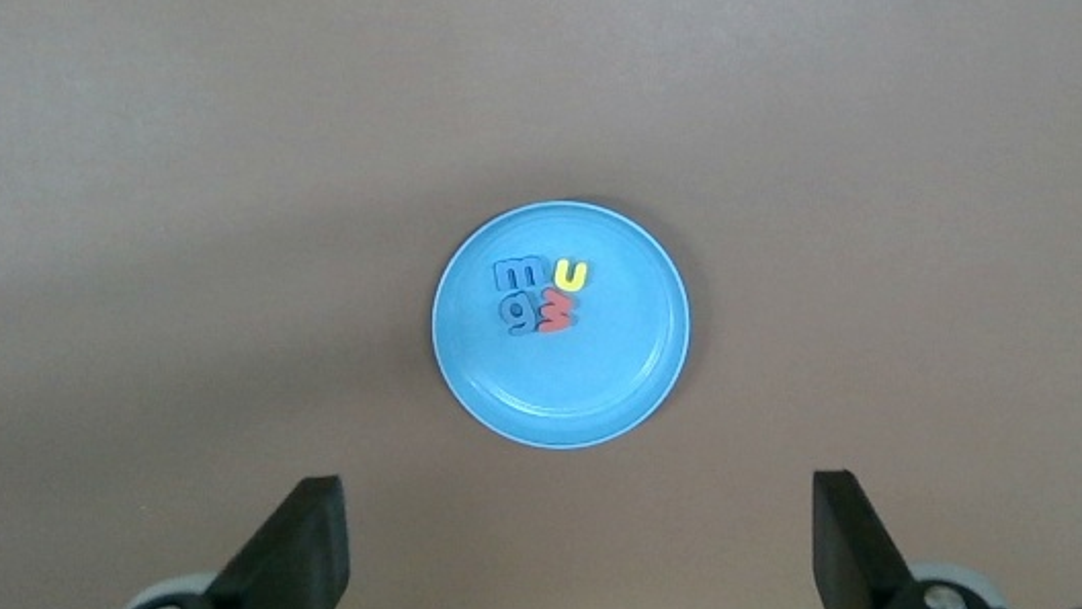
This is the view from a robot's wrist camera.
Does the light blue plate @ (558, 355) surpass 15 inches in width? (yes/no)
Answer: no
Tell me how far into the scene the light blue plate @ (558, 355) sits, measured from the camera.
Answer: 24.9 inches
